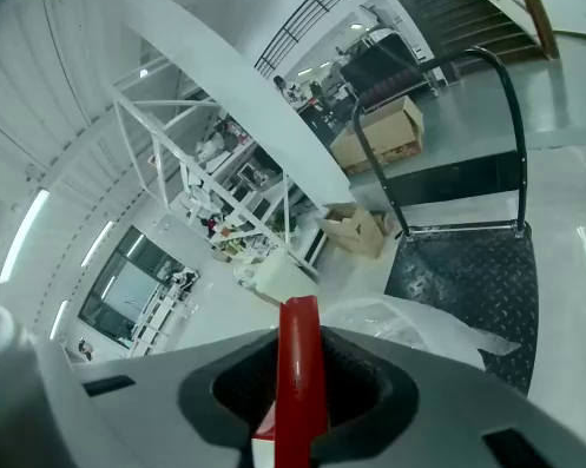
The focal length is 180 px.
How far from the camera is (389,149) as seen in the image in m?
1.055

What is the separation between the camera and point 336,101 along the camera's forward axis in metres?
2.558

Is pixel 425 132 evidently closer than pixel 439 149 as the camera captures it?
No

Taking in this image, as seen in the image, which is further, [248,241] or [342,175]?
[248,241]

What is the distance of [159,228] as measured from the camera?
4.651 m

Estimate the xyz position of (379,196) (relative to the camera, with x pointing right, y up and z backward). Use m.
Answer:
(0.617, 0.277, -1.193)

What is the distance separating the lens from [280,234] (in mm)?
1526

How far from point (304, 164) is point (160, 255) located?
5.752 meters

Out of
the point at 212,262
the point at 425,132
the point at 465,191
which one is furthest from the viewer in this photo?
the point at 212,262

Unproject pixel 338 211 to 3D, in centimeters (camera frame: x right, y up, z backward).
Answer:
(32.6, 16.1, -124.1)

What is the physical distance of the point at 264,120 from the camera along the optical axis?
1011 millimetres

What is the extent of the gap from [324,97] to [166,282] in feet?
20.905

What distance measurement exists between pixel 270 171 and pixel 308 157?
3.168 m

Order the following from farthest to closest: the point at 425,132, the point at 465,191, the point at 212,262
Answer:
the point at 212,262, the point at 425,132, the point at 465,191

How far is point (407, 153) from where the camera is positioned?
102.7cm

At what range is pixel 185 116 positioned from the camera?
3.035 feet

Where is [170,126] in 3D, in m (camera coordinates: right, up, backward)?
(-0.733, 0.643, -0.870)

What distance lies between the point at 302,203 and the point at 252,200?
68.6cm

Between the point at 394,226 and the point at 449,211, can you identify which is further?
the point at 394,226

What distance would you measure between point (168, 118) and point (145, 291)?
18.545 feet

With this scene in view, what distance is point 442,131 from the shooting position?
957mm

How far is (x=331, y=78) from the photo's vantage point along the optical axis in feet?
8.095

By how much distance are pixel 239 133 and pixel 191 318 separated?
359.7cm
